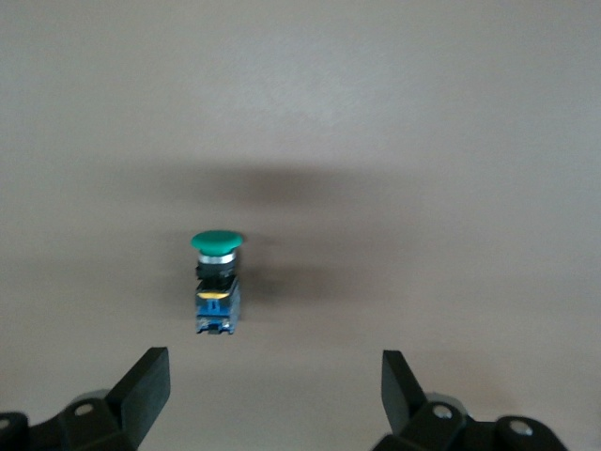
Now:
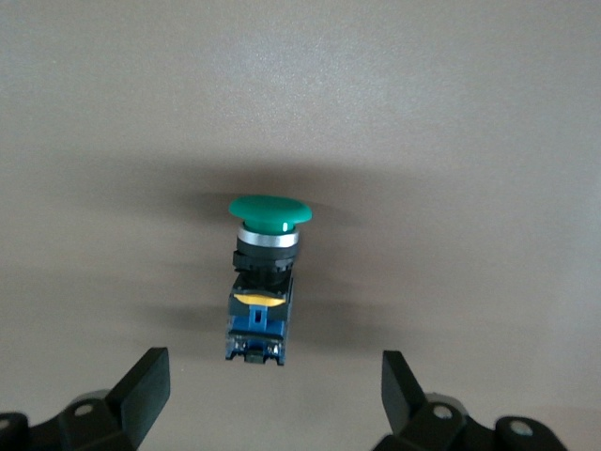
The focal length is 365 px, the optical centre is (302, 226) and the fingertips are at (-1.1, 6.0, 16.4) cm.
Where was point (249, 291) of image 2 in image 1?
[206, 290]
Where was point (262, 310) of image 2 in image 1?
[215, 301]
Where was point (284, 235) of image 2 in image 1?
[225, 255]
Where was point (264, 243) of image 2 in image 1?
[213, 262]
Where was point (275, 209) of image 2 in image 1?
[218, 241]
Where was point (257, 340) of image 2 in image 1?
[215, 320]
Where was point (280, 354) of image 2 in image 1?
[230, 327]
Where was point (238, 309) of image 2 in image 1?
[200, 302]
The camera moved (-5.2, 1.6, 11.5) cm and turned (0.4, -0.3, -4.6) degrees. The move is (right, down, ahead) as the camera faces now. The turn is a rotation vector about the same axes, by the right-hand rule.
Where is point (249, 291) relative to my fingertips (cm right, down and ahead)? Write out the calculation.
Match in image 1: (206, 290)
Lens distortion: small
Corrected for the turn = (206, 290) rotated by (-0.4, 0.3, 4.6) degrees = (203, 285)
Shift in x = 203 - 249 = -46 px
Pixels from centre = 203 - 302 = -99 px
Depth = (focal length × move right - pixels from centre × move ahead) / shift = (365 × (-5.2) - (-99) × 11.5) / (-46) = (-1898 - (-1138.5)) / (-46) = -759.5 / (-46) = 16.5 cm
Right of the camera = (x - centre x) × depth / focal length = (249 - 302) × 16.5 / 365 = -2.4 cm
Down from the camera = (y - centre y) × depth / focal length = (291 - 226) × 16.5 / 365 = 2.9 cm
Offset = (right, down, depth) - fingertips = (-2.4, 2.9, 16.5) - (-1.1, 6.0, 16.4) = (-1.3, -3.1, 0.1) cm
Is that point where the fingertips would close? no
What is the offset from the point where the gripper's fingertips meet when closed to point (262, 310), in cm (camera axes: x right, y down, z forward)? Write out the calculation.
Match in image 1: (215, 301)
Lens distortion: small
Corrected for the turn = (215, 301) rotated by (-0.4, 0.3, 4.6) degrees = (211, 296)
Shift in x = 211 - 262 = -51 px
Pixels from centre = 211 - 302 = -91 px
Depth = (focal length × move right - pixels from centre × move ahead) / shift = (365 × (-5.2) - (-91) × 11.5) / (-51) = (-1898 - (-1046.5)) / (-51) = -851.5 / (-51) = 16.7 cm
Right of the camera = (x - centre x) × depth / focal length = (262 - 302) × 16.7 / 365 = -1.8 cm
Down from the camera = (y - centre y) × depth / focal length = (310 - 226) × 16.7 / 365 = 3.8 cm
Offset = (right, down, depth) - fingertips = (-1.8, 3.8, 16.7) - (-1.1, 6.0, 16.4) = (-0.7, -2.2, 0.3) cm
Is that point where the fingertips would close? no
